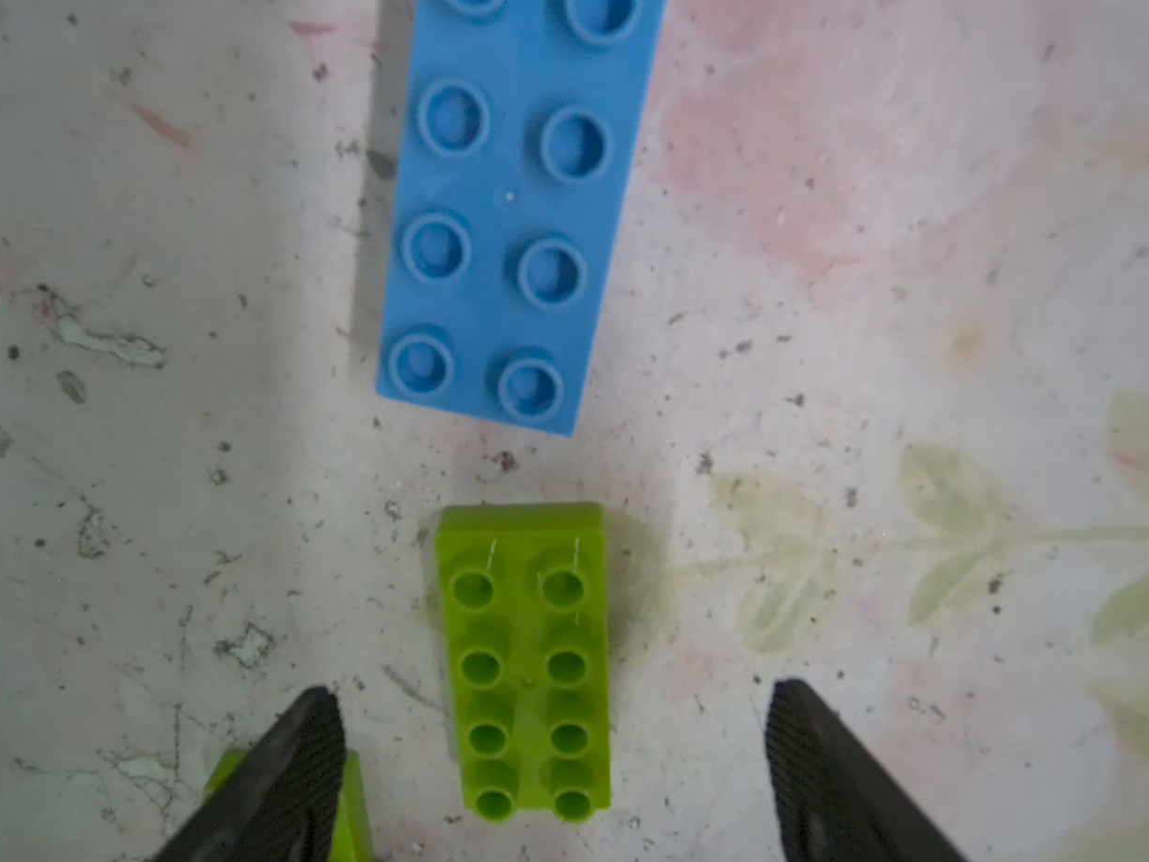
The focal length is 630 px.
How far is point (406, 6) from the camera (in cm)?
9.8
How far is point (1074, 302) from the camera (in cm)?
10.8
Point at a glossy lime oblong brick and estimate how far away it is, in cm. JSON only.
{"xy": [525, 663], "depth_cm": 12.2}
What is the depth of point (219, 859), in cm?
6.4
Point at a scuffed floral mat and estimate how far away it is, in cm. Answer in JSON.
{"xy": [934, 111], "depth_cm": 10.0}
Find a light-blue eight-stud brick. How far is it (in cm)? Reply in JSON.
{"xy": [520, 159], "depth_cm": 8.5}
